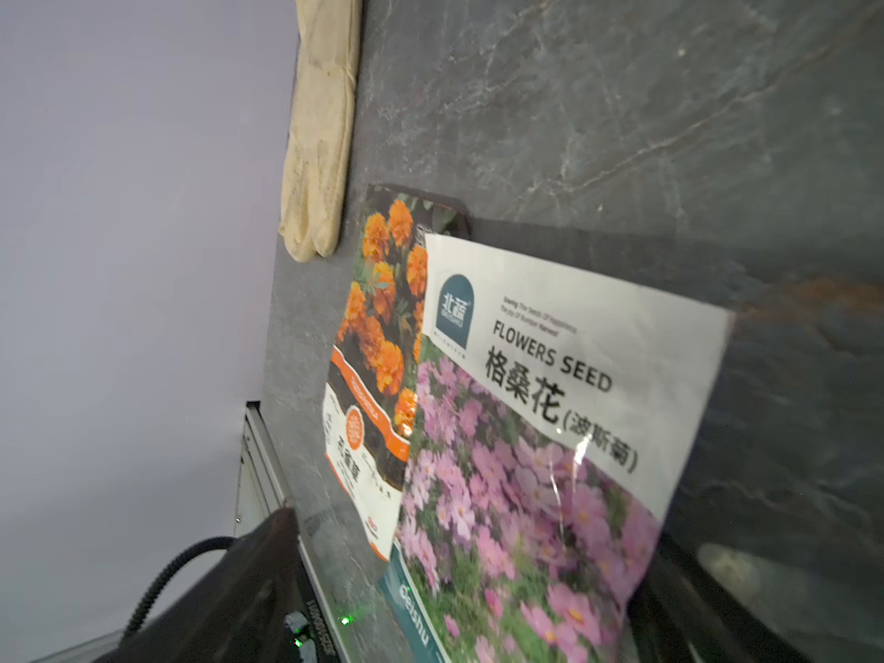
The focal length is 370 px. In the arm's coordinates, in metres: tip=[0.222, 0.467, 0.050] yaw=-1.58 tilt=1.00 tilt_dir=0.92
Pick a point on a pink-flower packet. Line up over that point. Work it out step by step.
Pink-flower packet: pixel (529, 487)
Going straight down, the gripper lands at: (533, 503)
Gap right in the picture ≈ -0.001 m
Gap up in the picture ≈ 0.005 m
Picture right, in the arm's axes = (cos(yaw), sin(yaw)) = (cos(-1.58), sin(-1.58)) = (-0.009, -1.000)
Picture up, in the arm's axes = (-sin(yaw), cos(yaw)) = (1.000, -0.009)
Move = gap right × picture right + gap up × picture up = -0.001 × (-0.009, -1.000) + 0.005 × (1.000, -0.009) = (0.005, 0.001) m
New position = tip + move = (0.222, 0.467) + (0.005, 0.001) = (0.227, 0.468) m
Distance to move = √(0.005² + 0.001²) = 0.005 m
Lined up before moving (within 0.02 m)? 0.005 < 0.02, so yes
